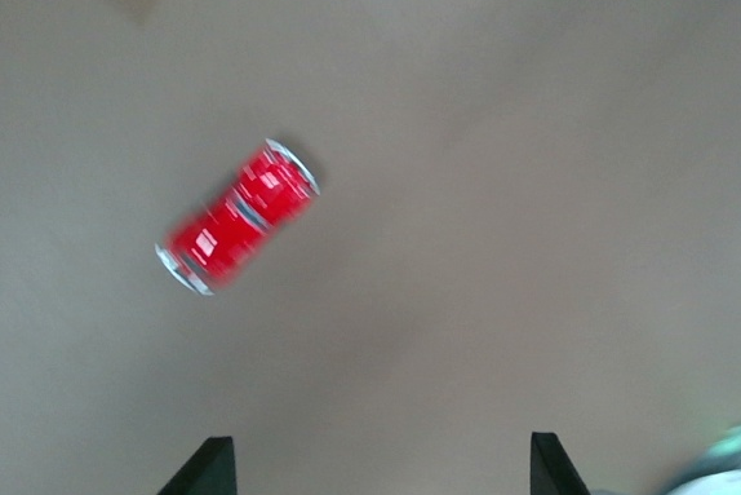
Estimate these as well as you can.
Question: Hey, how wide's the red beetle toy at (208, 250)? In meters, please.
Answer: 0.041 m

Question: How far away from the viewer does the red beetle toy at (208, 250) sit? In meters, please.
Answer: 0.330 m

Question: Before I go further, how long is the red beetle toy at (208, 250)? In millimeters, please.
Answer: 119 mm

